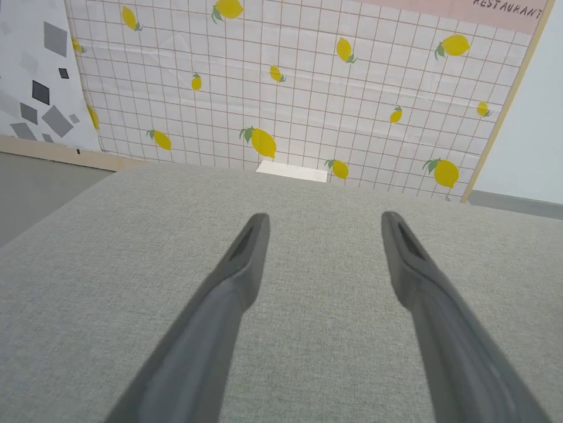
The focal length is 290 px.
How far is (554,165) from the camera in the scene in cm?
92.2

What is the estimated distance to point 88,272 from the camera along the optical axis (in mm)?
270

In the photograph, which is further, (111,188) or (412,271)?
(111,188)

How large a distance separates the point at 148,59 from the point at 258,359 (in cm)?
92.9

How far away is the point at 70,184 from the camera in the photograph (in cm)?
106.2

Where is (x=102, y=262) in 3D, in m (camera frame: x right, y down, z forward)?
(-0.164, 0.046, 0.281)

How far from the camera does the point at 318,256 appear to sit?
0.29 metres

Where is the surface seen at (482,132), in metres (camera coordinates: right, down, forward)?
(0.588, -0.232, 0.772)

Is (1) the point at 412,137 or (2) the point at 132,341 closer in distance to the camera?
(2) the point at 132,341

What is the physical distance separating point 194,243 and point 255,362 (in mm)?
141

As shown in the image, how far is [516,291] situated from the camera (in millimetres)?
255

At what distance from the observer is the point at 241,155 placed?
0.98 metres

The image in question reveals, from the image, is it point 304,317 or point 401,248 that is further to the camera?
point 304,317

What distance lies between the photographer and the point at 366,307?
0.24m

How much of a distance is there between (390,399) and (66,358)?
217mm

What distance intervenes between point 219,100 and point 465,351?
36.58 inches

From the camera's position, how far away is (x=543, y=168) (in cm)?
93.6
